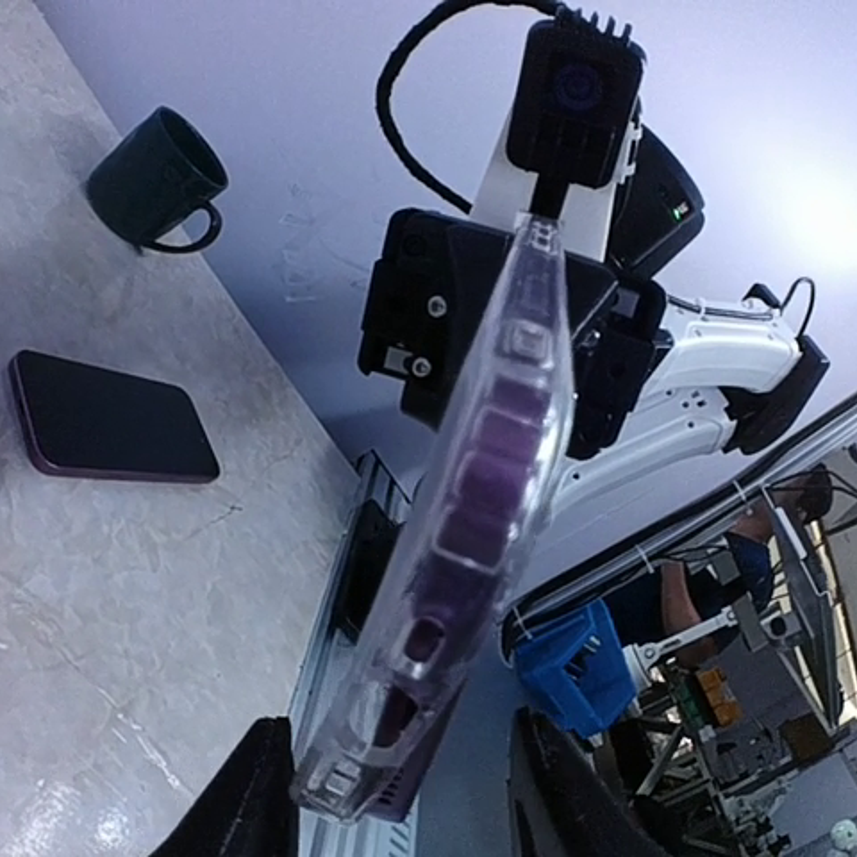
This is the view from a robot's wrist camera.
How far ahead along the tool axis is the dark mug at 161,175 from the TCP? 407 millimeters
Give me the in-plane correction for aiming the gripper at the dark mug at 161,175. Left 175 millimeters, up 71 millimeters
